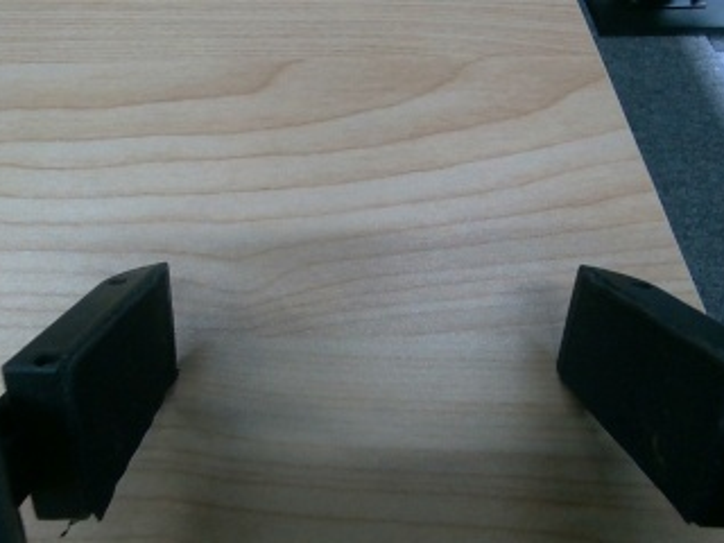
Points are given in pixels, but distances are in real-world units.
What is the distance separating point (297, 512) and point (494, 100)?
0.383ft

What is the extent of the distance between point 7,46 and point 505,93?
149mm

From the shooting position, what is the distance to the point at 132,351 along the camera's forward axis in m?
0.070

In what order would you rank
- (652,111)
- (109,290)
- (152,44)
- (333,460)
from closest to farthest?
1. (109,290)
2. (333,460)
3. (152,44)
4. (652,111)

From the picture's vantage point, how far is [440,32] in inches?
6.06

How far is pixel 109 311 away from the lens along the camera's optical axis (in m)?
0.067

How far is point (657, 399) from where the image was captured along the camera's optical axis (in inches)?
2.93

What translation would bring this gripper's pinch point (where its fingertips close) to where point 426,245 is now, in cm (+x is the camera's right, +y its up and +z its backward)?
(1.6, 1.3, -0.5)

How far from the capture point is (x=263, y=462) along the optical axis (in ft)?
0.306

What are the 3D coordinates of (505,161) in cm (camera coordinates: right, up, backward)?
(3.7, 2.9, -13.2)

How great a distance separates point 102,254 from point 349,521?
7.9 centimetres

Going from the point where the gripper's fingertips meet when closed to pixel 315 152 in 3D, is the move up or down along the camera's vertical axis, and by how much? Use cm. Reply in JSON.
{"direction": "up", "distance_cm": 3.8}

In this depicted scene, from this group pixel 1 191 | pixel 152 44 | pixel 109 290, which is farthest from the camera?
pixel 152 44

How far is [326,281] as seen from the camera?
11.2cm

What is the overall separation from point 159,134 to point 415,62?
77 millimetres

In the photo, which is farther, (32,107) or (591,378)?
(32,107)

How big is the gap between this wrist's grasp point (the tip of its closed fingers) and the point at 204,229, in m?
0.040

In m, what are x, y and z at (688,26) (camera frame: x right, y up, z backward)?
(0.603, 0.456, -0.963)

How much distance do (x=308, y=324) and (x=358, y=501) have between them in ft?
0.119

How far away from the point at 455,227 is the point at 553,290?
1.03 inches

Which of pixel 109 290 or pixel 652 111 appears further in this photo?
pixel 652 111

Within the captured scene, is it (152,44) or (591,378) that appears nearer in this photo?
(591,378)

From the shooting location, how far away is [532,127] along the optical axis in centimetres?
13.8

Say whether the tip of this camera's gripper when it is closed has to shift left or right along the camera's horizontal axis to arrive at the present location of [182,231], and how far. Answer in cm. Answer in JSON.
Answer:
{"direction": "left", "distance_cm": 4.2}

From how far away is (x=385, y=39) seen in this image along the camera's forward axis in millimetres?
151

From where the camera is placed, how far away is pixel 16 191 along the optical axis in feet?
0.381

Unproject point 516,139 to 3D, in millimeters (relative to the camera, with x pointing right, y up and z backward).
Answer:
(41, 35, -135)
